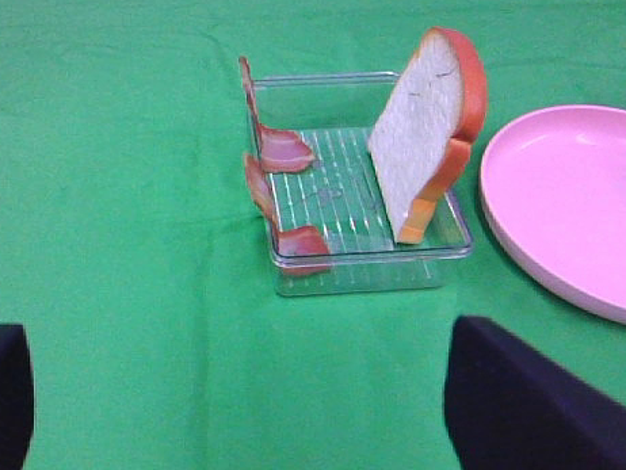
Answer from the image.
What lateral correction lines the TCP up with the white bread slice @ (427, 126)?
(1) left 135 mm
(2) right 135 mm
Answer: 2
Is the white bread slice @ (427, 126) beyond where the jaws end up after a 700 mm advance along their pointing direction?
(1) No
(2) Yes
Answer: 1
